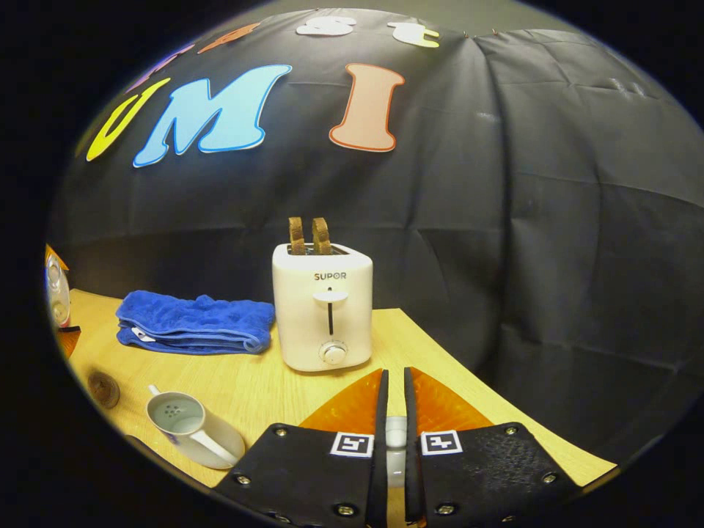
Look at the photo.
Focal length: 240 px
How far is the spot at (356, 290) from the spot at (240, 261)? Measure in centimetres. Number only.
29.1
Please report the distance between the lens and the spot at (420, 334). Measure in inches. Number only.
15.8
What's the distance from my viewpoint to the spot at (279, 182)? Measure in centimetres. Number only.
42.8
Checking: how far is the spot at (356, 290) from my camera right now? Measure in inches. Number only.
10.7
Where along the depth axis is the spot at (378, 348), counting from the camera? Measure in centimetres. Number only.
35.4
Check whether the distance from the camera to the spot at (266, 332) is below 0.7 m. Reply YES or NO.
YES
